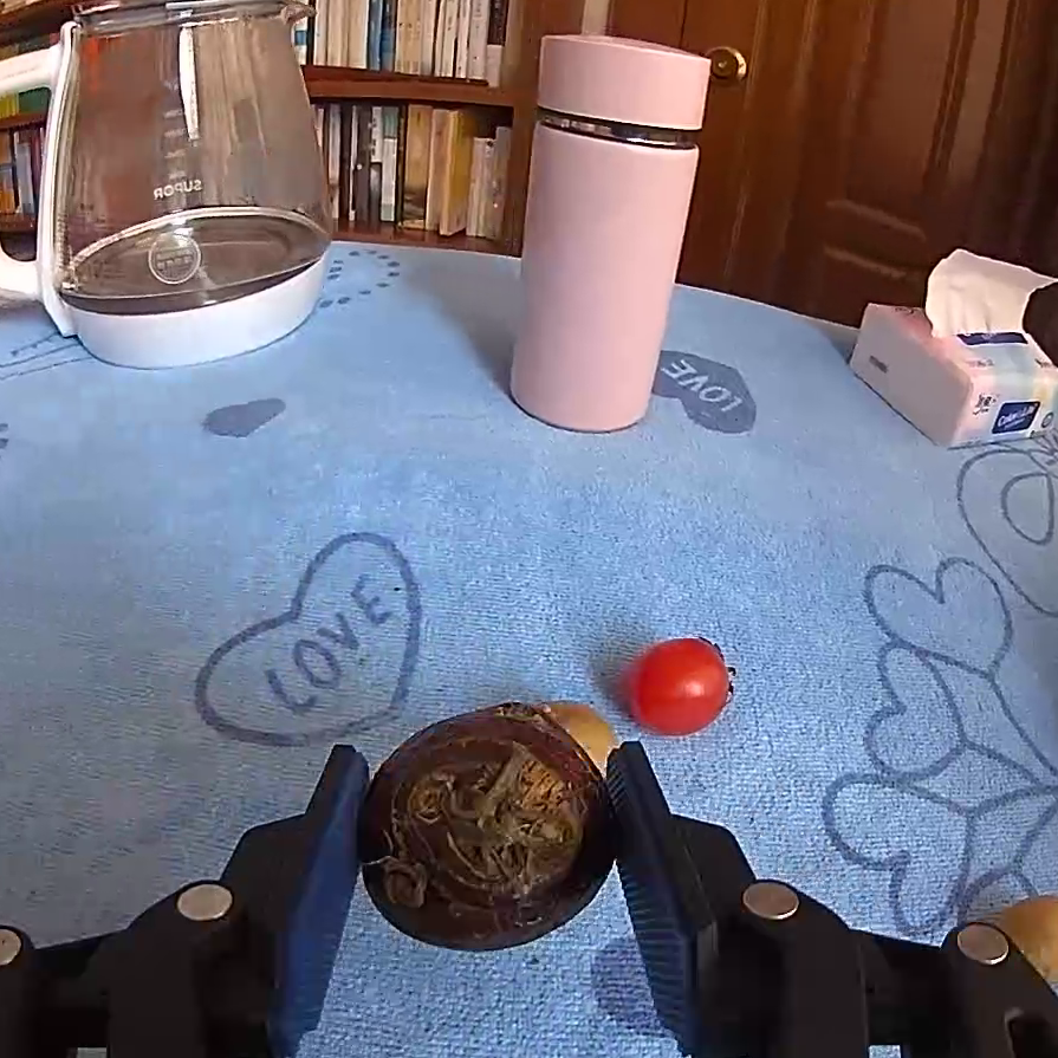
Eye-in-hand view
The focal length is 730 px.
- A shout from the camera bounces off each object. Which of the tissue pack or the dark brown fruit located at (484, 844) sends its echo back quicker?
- The dark brown fruit.
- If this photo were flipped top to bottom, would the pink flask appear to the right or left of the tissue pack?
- Left.
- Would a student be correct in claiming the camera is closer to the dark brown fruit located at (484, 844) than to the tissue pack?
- Yes.
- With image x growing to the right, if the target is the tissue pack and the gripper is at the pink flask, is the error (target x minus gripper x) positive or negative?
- Positive.
